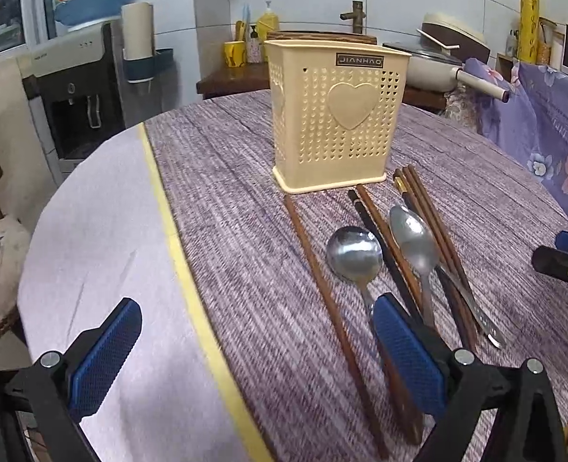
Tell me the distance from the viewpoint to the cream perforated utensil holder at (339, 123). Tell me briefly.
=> Approximately 268 millimeters.
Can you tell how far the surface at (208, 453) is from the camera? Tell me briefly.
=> 119 millimeters.
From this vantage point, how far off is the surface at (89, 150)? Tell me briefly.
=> Looks like 758 millimeters.
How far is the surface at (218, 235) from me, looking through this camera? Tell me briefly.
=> 254 millimeters from the camera.
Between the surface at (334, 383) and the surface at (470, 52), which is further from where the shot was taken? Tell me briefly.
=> The surface at (470, 52) is further.
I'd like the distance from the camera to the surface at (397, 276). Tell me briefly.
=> Depth: 219 millimeters.
